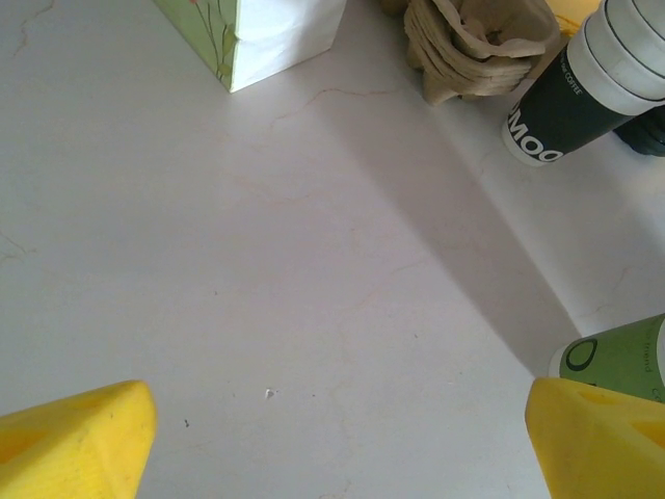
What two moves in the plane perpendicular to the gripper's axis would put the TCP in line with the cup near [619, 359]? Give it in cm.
It's 17.3 cm right and 9.6 cm down in the gripper's frame.

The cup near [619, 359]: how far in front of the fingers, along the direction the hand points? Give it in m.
0.126 m more.

